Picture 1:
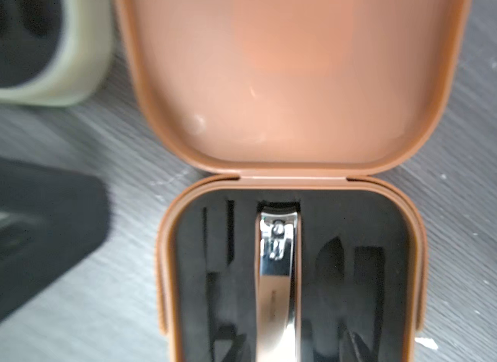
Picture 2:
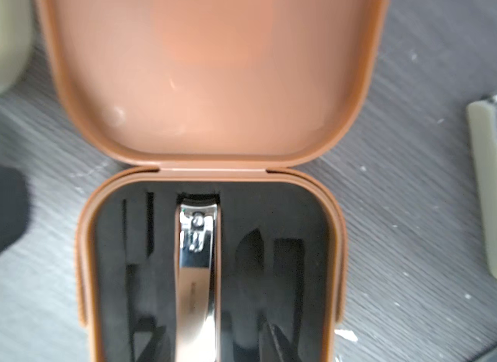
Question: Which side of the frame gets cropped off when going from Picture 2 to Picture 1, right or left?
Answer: Right

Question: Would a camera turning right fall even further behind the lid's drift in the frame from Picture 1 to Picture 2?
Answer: Yes

